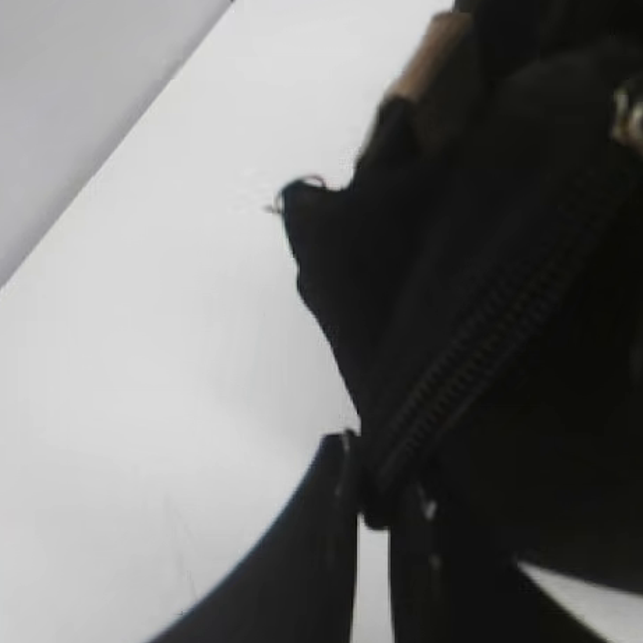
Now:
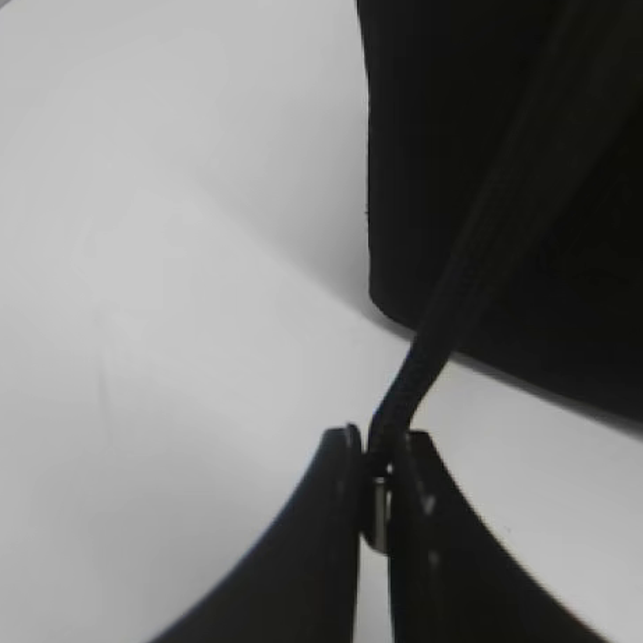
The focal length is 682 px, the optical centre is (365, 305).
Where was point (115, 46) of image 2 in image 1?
[132, 274]
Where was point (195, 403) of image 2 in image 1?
hidden
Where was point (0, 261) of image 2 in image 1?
[60, 497]
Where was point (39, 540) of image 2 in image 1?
out of view
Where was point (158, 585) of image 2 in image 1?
out of view
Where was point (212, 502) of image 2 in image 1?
out of view
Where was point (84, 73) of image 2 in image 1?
[109, 304]
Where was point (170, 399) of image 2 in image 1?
hidden
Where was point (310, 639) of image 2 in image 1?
on the gripper
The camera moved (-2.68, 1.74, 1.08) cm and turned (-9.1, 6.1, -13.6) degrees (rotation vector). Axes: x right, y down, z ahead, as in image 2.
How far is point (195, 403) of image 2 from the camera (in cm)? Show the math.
In image 1: hidden, so can't triangulate
Depth ≈ 24.2 cm
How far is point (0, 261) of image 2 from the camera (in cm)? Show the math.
In image 1: (60, 497)
Lens distortion: small
With the camera's turn undone = (60, 497) rotated by (9.1, -6.1, 13.6) degrees = (-49, 305)
Parallax in x = -49 − 0 = -49 px
Pixels from centre = -49 − 365 = -414 px
Depth = (focal length × move right − pixels from centre × move ahead) / parallax = (682 × (-2.68) − (-414) × 1.08) / (-49) = (-1827.76 − (-447.12)) / (-49) = -1380.64 / (-49) = 28.2 cm
